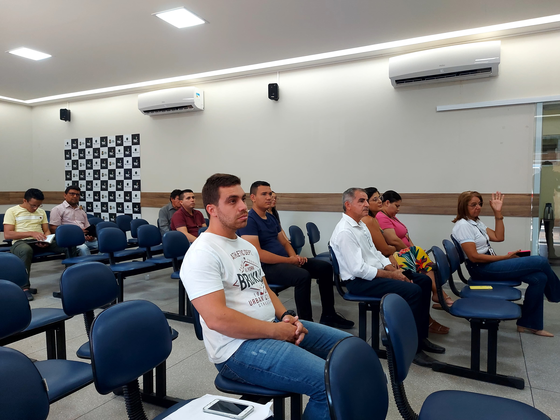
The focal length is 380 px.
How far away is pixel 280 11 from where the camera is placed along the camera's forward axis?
3.93 m

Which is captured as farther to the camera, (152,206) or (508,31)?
(152,206)

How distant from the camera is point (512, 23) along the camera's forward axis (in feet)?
14.0

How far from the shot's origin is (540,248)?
14.7 ft

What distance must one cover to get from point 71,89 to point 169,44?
345 cm

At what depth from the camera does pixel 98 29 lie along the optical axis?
4.38 metres

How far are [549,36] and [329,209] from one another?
11.1 ft

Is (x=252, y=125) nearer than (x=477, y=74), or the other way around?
(x=477, y=74)

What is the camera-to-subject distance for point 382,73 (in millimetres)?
5234

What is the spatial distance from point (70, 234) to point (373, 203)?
11.6 ft

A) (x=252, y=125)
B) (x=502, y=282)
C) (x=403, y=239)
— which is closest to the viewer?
(x=502, y=282)

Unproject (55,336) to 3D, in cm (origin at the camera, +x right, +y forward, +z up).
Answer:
(-145, 244, -82)

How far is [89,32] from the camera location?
176 inches

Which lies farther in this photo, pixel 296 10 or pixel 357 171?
pixel 357 171

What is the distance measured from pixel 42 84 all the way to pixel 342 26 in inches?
219

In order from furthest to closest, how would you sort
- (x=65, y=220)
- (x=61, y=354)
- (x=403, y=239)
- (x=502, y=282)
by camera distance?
1. (x=65, y=220)
2. (x=403, y=239)
3. (x=502, y=282)
4. (x=61, y=354)

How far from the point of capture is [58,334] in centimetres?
239

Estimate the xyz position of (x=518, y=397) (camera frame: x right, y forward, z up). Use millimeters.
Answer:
(1424, 2244, -1116)

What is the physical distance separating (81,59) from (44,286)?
3.21 m

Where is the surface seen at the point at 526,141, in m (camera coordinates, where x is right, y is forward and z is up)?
(2.97, 4.54, 0.82)

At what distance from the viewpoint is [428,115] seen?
499cm

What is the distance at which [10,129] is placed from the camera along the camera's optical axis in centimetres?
798

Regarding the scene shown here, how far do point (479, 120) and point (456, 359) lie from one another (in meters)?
3.20
